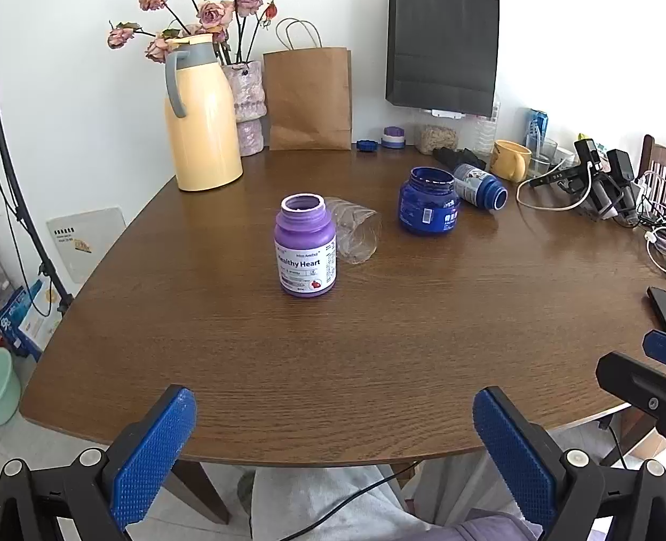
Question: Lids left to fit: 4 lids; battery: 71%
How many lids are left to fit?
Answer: There are 4 lids left to fit.

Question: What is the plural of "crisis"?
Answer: Crises

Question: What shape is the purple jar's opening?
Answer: The purple jar's opening is round.

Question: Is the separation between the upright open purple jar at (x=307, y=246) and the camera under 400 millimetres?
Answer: Yes.

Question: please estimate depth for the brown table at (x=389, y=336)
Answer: 309 millimetres.

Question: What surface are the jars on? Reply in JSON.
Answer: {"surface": "brown wooden table"}

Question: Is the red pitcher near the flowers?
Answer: Yes, but it's pale yellow, not red.

